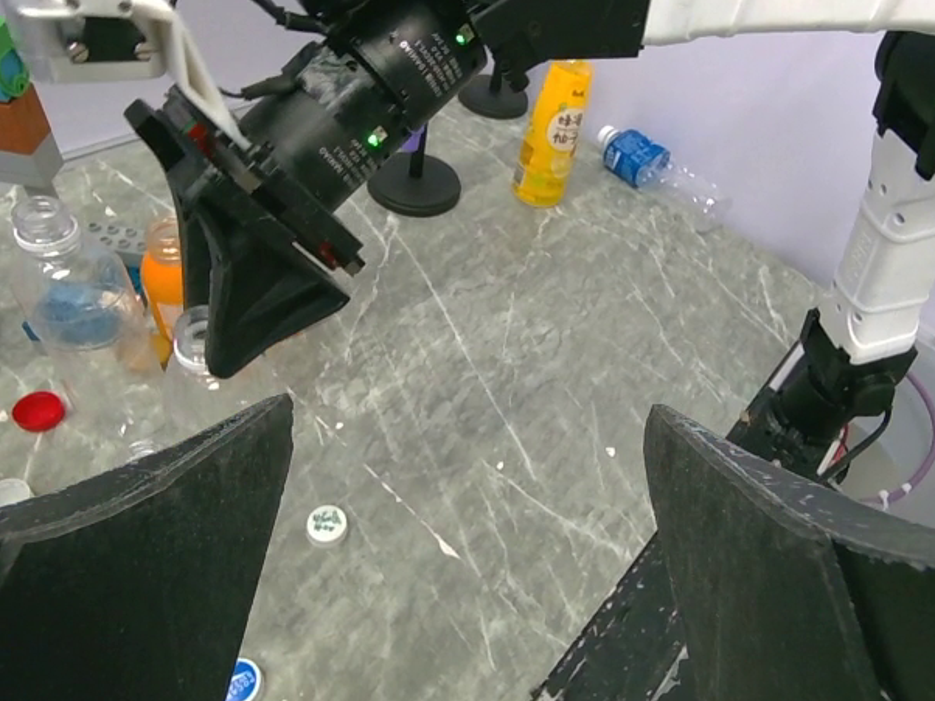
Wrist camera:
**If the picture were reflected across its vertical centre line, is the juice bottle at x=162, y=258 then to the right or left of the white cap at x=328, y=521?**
right

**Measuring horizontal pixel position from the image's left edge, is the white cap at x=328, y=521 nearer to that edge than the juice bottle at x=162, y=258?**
no

